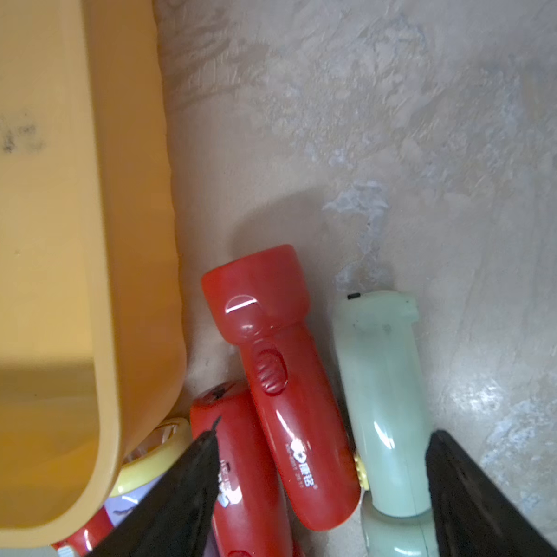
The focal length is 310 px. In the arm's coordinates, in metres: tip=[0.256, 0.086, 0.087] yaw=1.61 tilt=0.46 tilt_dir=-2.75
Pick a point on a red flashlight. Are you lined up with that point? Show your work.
Red flashlight: at (284, 376)
Where the gripper would land: (343, 393)
Offset right in the image ~ -0.025 m
Offset up in the image ~ 0.008 m
Image right, in the arm's axes = (cos(yaw), sin(yaw)) = (cos(1.61), sin(1.61)) = (-0.039, 0.999)
Image up, in the arm's axes = (-sin(yaw), cos(yaw)) = (-0.999, -0.039)
Move = offset right * image right + offset up * image up = -0.025 * (-0.039, 0.999) + 0.008 * (-0.999, -0.039) = (-0.007, -0.025) m
Goal = tip + move = (0.256, 0.086) + (-0.007, -0.025) = (0.249, 0.061) m
Length of the move = sqrt((-0.007)**2 + (-0.025)**2) = 0.026 m
Lined up (within 0.02 m)? 0.026 >= 0.02, so no
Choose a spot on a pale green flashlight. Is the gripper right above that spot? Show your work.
Pale green flashlight: at (386, 396)
Where the gripper would land: (343, 393)
Offset right in the image ~ 0.019 m
Offset up in the image ~ 0.001 m
Image right, in the arm's axes = (cos(yaw), sin(yaw)) = (cos(1.61), sin(1.61)) = (-0.039, 0.999)
Image up, in the arm's axes = (-sin(yaw), cos(yaw)) = (-0.999, -0.039)
Move = offset right * image right + offset up * image up = 0.019 * (-0.039, 0.999) + 0.001 * (-0.999, -0.039) = (-0.002, 0.019) m
Goal = tip + move = (0.256, 0.086) + (-0.002, 0.019) = (0.254, 0.105) m
Length of the move = sqrt((-0.002)**2 + 0.019**2) = 0.019 m
Lined up (within 0.02 m)? 0.019 < 0.02, so yes
